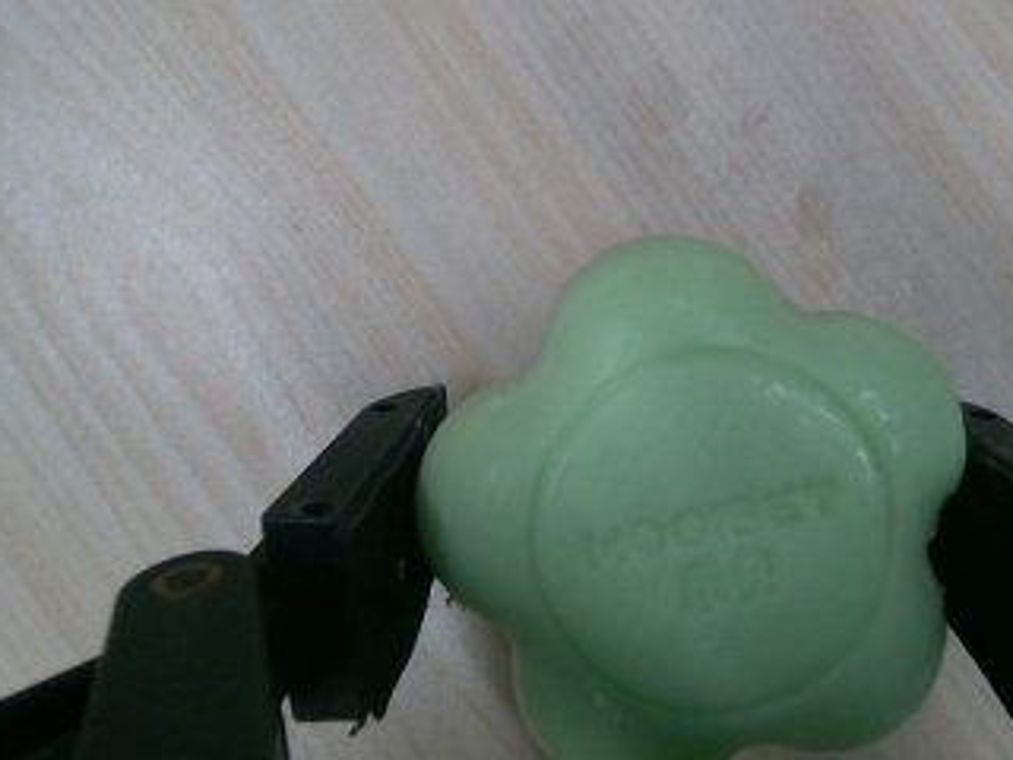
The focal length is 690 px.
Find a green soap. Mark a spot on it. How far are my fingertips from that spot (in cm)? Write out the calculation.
Where the fingertips would meet: at (658, 419), depth ≈ 11.2 cm
Green soap: at (685, 489), depth ≈ 6.1 cm
Ahead = object depth - fingertip depth = 6.1 - 11.2 = -5.1 cm
Right of the fingertips ≈ -0.2 cm
Down from the fingertips ≈ 0.3 cm
Straight-line distance = √(ahead² + right² + down²) = √((-5.1)² + (-0.2)² + 0.3²) = 5.1 cm
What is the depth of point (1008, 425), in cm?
8.2
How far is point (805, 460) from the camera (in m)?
0.06
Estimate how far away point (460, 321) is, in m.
0.11
